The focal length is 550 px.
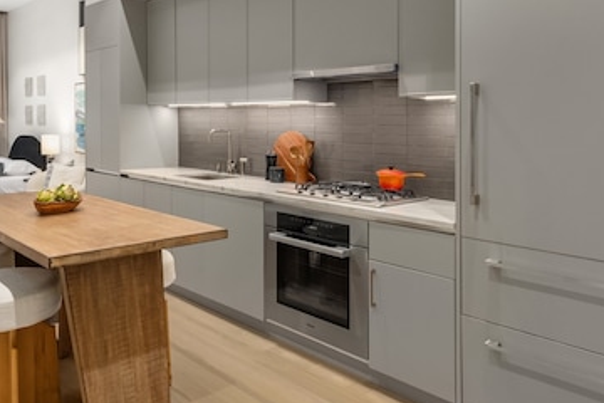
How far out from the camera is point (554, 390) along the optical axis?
2.21 m

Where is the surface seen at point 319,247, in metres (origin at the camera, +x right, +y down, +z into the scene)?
(0.08, 0.22, 2.85)

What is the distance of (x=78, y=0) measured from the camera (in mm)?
6640

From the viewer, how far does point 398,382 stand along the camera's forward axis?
2.70 meters

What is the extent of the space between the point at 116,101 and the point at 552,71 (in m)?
3.14

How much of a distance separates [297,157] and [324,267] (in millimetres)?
868

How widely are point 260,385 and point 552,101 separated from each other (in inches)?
69.8

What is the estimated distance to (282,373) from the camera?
2.88 metres

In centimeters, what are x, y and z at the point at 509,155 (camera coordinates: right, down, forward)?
(77, -19, 222)

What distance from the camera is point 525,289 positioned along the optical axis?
2.23m

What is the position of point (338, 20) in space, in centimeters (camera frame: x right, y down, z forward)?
(19, -99, 299)

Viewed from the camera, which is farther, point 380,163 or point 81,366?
point 380,163

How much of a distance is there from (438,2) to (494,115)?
0.69 meters

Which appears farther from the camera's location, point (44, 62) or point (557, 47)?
point (44, 62)

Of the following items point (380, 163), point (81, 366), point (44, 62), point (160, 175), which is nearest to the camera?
point (81, 366)

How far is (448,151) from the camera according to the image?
9.66ft

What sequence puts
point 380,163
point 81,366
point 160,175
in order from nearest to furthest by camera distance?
point 81,366 < point 380,163 < point 160,175

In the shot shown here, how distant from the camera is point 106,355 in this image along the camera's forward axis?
1.98 meters

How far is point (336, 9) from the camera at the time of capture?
299 centimetres

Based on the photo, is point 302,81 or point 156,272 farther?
point 302,81

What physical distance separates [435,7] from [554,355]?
152cm

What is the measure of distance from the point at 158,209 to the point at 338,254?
166 cm

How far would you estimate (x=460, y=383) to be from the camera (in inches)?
96.8
